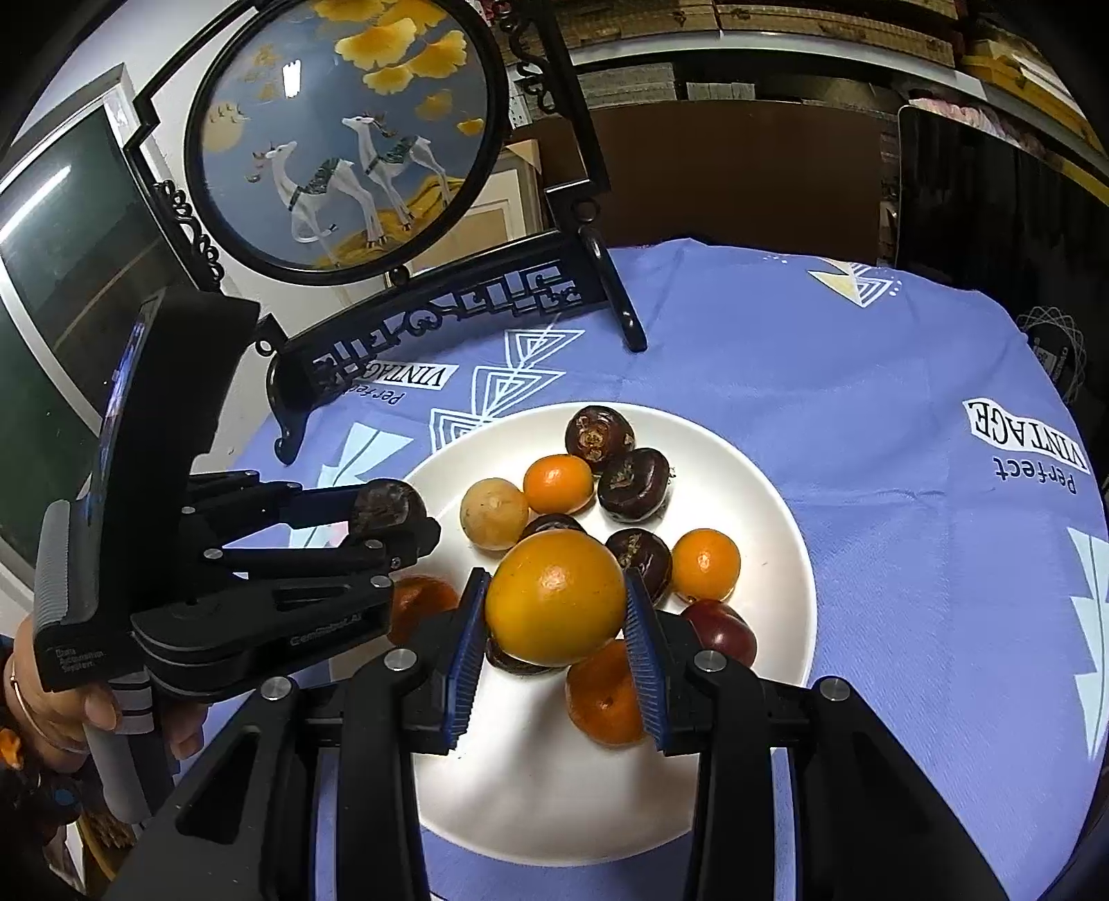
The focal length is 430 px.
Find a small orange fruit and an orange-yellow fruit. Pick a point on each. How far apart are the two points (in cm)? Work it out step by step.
Small orange fruit: at (706, 558), depth ≈ 18.1 cm
Orange-yellow fruit: at (494, 514), depth ≈ 22.6 cm
Difference in the image plane ≈ 10.2 cm
Depth difference = 22.6 − 18.1 = 4.5 cm
Straight-line distance = √(difference in the image plane² + depth difference²) = √(10.2² + 4.5²) = 11.1 cm
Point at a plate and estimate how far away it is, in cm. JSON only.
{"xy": [525, 789], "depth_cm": 16.1}
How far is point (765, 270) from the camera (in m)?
0.37
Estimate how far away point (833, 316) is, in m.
0.30
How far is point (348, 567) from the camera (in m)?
0.13
